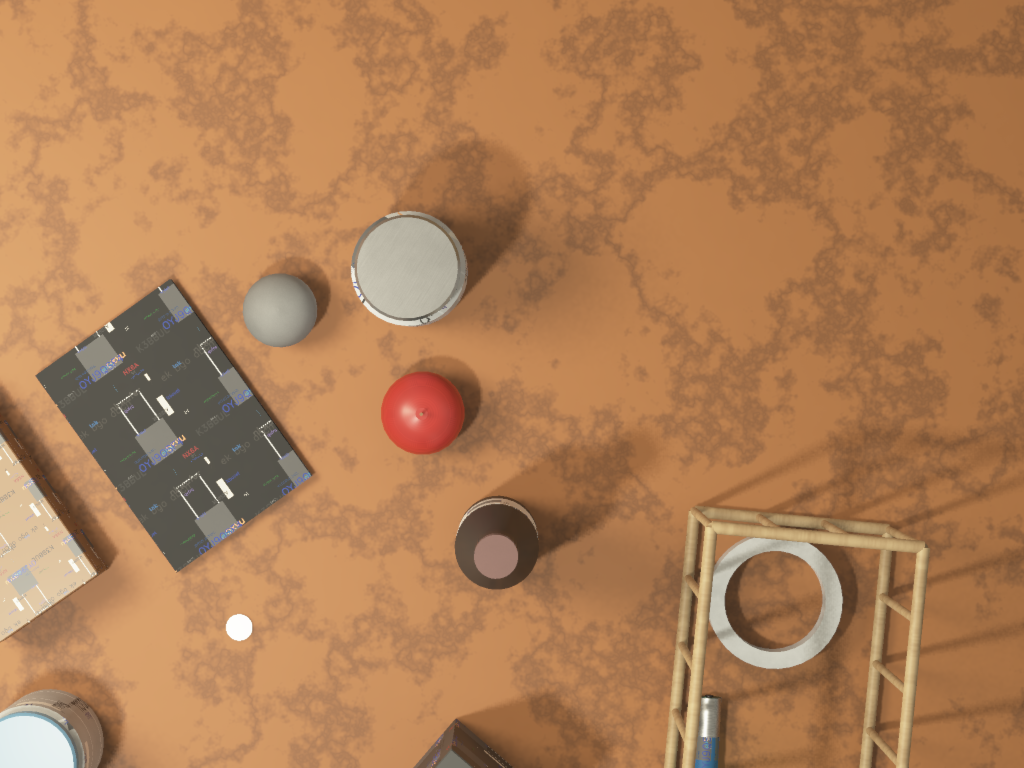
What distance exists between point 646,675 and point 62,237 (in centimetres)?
55.2

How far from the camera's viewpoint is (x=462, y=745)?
2.189 m

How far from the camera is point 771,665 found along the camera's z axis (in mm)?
2277

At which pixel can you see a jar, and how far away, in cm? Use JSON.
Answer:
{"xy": [409, 269], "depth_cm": 216.4}

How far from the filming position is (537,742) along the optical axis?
2.302 m

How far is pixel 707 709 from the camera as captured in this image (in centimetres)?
228.4

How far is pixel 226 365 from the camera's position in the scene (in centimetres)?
228.8

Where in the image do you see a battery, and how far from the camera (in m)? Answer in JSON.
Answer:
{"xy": [708, 732], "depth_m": 2.284}

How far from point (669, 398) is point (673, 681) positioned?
0.700ft

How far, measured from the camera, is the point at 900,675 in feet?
7.551

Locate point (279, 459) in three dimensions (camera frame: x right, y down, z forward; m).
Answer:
(-0.175, 0.057, 2.289)

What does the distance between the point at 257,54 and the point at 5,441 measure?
34.7 centimetres

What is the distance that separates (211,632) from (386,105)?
16.53 inches

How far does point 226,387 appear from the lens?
228.8cm

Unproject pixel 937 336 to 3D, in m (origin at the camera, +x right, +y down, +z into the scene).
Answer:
(0.322, -0.036, 2.298)

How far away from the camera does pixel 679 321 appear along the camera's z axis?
229.8 cm
